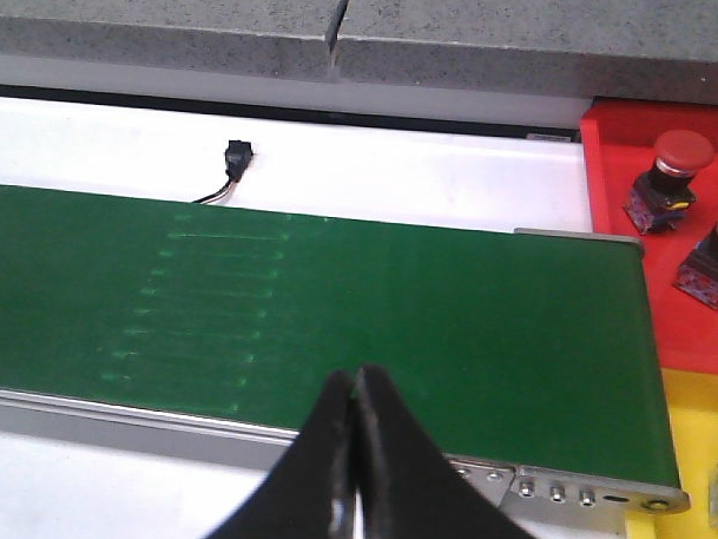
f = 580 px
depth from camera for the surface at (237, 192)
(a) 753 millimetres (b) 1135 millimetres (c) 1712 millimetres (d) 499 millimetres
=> d
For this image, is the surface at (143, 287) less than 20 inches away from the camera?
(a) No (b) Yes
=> b
